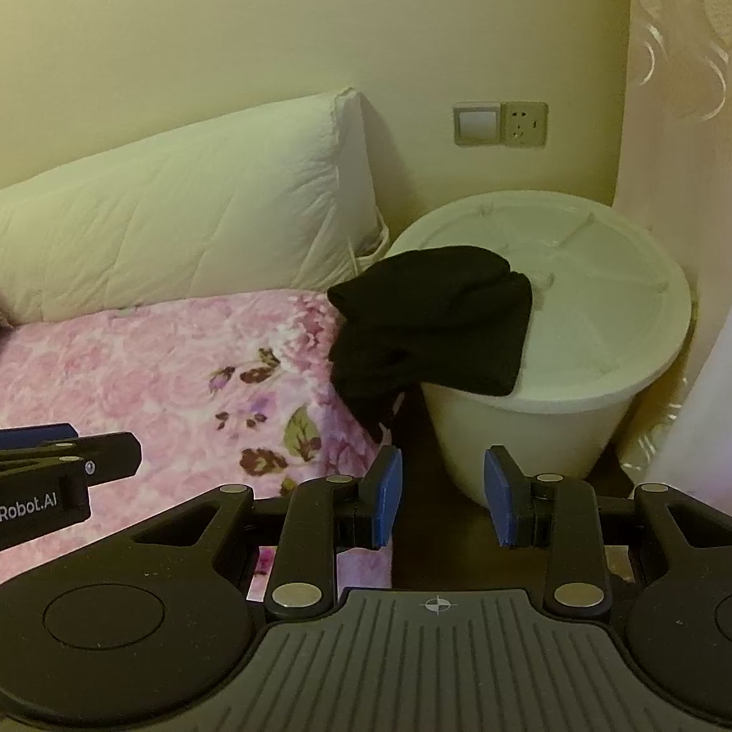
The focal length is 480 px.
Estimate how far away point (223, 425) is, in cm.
61.2
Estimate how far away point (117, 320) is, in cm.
79.2
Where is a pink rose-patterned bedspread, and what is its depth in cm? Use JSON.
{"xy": [222, 388], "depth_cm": 65.4}
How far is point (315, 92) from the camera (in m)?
0.772
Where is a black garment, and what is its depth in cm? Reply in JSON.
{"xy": [439, 315], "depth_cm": 59.9}
